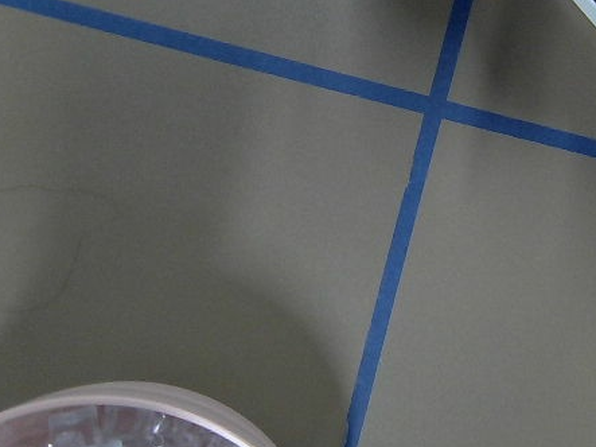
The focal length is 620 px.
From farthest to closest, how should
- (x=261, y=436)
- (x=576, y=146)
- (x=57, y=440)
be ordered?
(x=576, y=146)
(x=57, y=440)
(x=261, y=436)

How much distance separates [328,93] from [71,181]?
14.4 cm

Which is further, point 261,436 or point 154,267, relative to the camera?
point 154,267

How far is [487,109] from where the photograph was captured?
1.098 feet

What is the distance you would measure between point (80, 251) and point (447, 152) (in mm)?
206

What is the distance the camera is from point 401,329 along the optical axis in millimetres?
348

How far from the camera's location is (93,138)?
13.35 inches

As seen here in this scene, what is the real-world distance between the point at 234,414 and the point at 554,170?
214 millimetres

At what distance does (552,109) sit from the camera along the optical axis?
1.096 feet

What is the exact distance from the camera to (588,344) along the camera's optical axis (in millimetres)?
347

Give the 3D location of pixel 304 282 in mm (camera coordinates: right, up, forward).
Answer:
(4, -32, 346)

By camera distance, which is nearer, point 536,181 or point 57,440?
point 57,440

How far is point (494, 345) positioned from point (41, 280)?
0.25 metres

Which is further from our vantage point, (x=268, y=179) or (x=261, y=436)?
(x=268, y=179)

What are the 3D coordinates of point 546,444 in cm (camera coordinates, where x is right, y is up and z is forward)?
(14.5, -12.9, 35.3)

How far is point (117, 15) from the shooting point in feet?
1.09

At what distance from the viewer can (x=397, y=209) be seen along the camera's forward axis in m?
0.34

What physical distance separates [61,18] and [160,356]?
187 mm

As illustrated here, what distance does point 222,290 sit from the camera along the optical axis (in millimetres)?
346

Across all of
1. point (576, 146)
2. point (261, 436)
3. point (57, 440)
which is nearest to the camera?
point (261, 436)

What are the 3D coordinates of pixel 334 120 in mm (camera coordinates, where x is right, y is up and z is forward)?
(20, 56, 336)

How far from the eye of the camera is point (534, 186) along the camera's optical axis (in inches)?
13.33

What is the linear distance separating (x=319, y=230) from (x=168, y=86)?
0.11m
